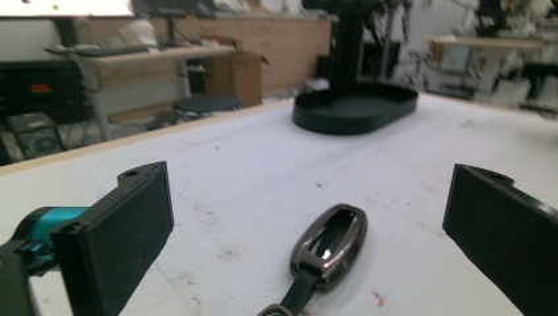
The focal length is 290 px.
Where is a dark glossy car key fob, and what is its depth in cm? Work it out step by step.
Position in the image: (328, 246)
Endpoints: (293, 253), (341, 279)
Size in pixels = √((341 - 293)² + (279 - 253)²) = 55 px
Physical size ≈ 3.5 cm
Distance from the camera = focal length · physical size / size in pixels = 290 · 3.5 / 55 = 18.5 cm
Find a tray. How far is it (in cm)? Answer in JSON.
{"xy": [324, 120], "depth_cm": 42.3}
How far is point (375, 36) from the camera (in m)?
3.564
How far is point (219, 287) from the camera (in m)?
0.186
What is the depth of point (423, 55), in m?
4.070
